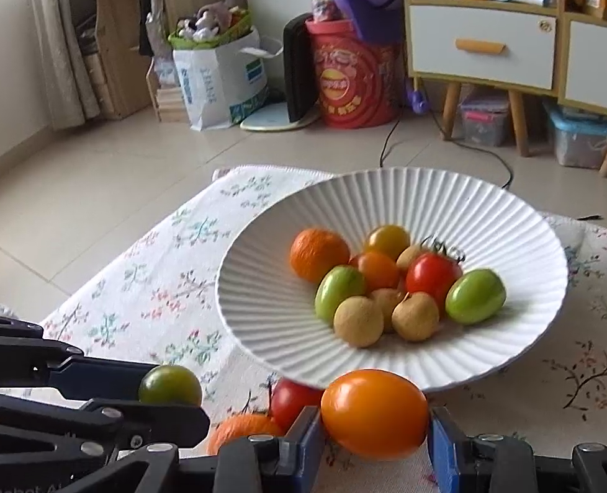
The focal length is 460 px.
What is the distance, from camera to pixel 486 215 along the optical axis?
0.296 metres

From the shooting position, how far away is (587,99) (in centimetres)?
86.3

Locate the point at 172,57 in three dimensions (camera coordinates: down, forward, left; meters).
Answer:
(-0.679, 1.517, 0.481)

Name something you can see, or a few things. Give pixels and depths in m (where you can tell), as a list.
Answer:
- orange tomato (375, 414): 0.125 m
- mandarin (235, 431)
- plate (279, 286): 0.284 m

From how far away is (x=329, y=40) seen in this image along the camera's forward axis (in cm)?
121.5

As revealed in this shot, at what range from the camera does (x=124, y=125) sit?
189.9cm

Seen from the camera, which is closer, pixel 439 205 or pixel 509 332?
pixel 509 332

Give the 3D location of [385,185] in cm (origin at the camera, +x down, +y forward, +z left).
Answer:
(-4.6, 34.0, -6.0)

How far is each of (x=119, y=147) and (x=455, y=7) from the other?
1.297 m

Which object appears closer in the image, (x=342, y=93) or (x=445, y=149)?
(x=445, y=149)

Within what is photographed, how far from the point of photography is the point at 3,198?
1600 mm

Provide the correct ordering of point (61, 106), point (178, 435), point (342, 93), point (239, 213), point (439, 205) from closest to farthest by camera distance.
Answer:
point (178, 435)
point (439, 205)
point (239, 213)
point (342, 93)
point (61, 106)

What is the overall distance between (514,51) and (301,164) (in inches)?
23.98

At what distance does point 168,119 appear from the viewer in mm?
1769

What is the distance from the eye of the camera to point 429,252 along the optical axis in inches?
10.82

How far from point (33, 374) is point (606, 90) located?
109.0cm

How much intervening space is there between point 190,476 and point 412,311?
162mm

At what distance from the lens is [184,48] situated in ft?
4.641
